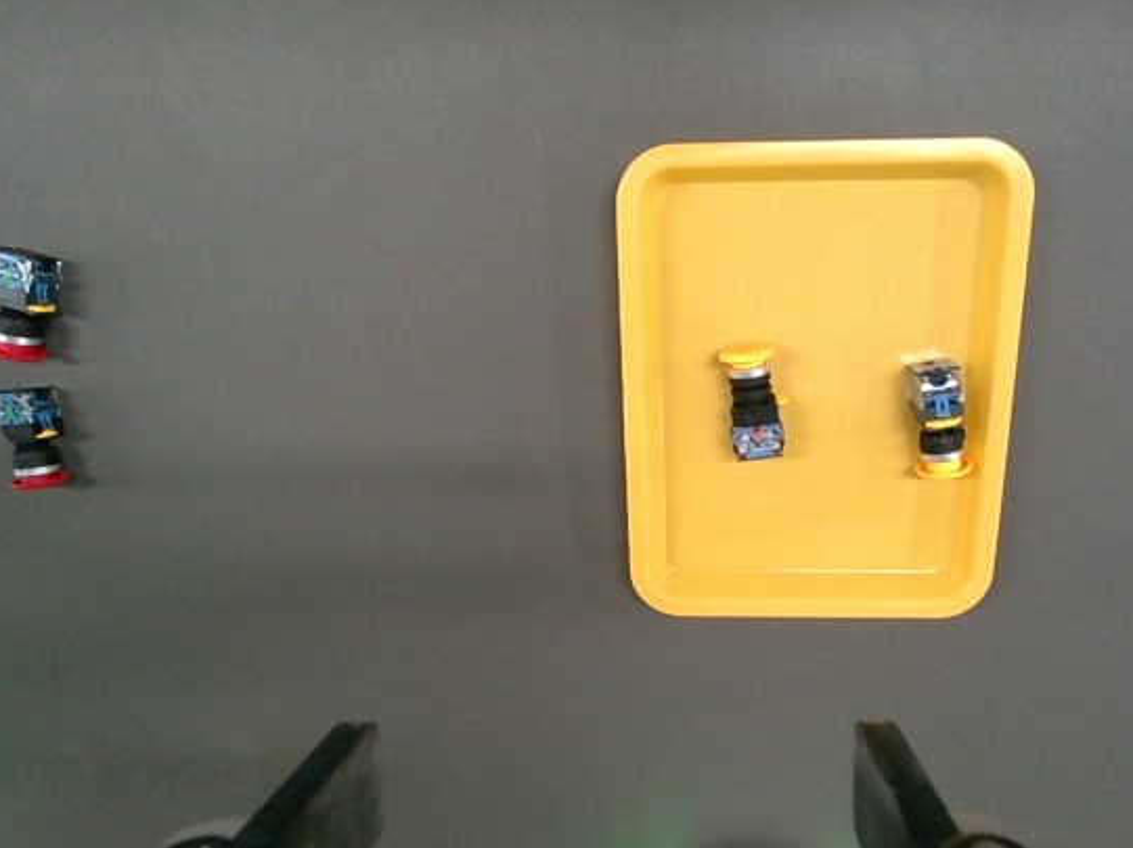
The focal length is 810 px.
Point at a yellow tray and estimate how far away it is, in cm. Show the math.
Pixel: (851, 254)
Opposite edges: (826, 143), (826, 614)
Span in the image = 614 - 143 = 471 px
Actual span ≈ 33.3 cm
Distance = focal length × actual span / span in the image = 810 × 33.3 / 471 = 57.3 cm
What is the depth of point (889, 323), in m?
0.568
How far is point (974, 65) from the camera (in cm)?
51.5
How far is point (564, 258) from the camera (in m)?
0.570
